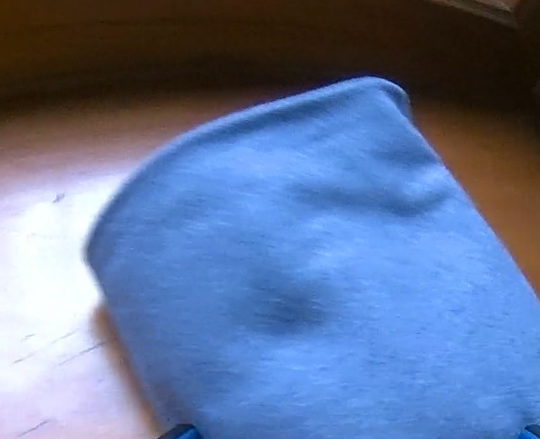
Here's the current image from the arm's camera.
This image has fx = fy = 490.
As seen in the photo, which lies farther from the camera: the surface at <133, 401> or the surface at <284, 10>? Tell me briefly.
The surface at <284, 10> is more distant.
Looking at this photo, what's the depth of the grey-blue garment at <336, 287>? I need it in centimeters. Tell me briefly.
The grey-blue garment at <336, 287> sits about 14.2 centimetres away.
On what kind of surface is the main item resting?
A brown wooden surface
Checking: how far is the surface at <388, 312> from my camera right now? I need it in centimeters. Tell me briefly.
Somewhere near 13.8 centimetres.
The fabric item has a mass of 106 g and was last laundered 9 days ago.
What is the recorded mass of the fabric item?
The recorded mass of the fabric item is 106 g.
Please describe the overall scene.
A piece of grey-blue fabric with a rounded, folded-looking edge lies on a brown wooden surface. Light reflects brightly from the wood on the left, while the background is darker. Two blue tips, which appear to belong to the gripper, are visible at the bottom edge.
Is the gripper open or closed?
Open
